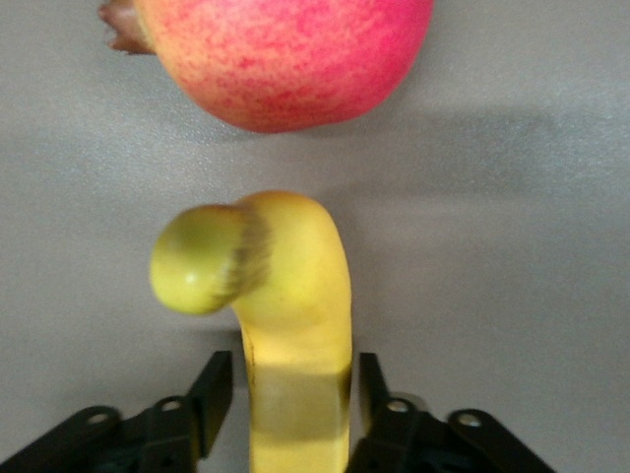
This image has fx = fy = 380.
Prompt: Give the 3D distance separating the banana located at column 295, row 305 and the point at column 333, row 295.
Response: 1.3 cm

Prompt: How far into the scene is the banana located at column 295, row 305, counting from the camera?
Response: 9.7 cm

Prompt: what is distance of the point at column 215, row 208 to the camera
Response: 6.6 cm

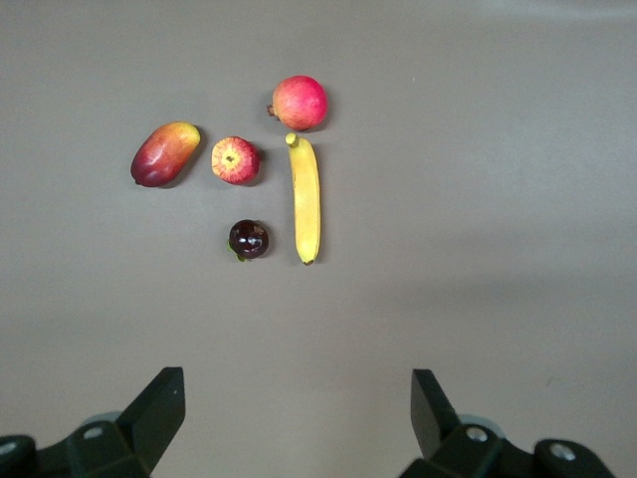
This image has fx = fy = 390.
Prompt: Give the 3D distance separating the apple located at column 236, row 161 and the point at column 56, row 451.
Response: 48.3 cm

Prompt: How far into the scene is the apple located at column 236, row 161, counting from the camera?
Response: 55.1 cm

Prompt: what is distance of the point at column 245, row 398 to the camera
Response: 65.0 cm

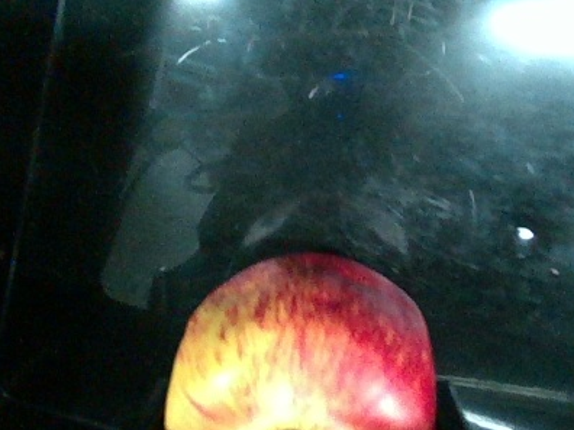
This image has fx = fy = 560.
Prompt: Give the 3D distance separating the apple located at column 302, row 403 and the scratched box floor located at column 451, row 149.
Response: 8.3 cm

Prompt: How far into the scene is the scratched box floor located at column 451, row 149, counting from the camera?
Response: 15.8 cm

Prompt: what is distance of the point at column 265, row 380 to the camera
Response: 11.8 cm

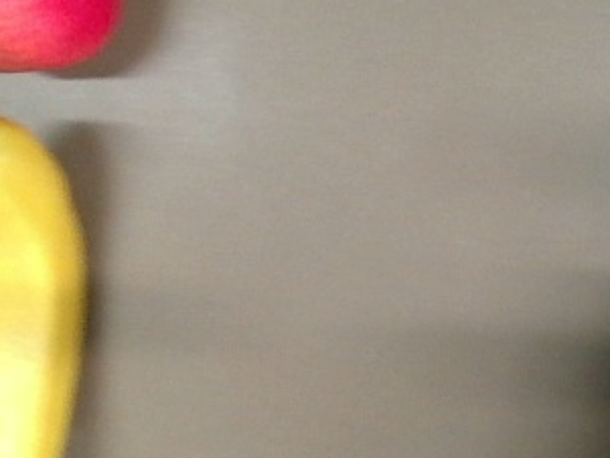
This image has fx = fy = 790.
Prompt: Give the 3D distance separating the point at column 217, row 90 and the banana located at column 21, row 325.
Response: 12.8 cm

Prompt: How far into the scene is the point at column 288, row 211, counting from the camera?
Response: 34.7 cm

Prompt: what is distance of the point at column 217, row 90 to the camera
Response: 34.3 cm

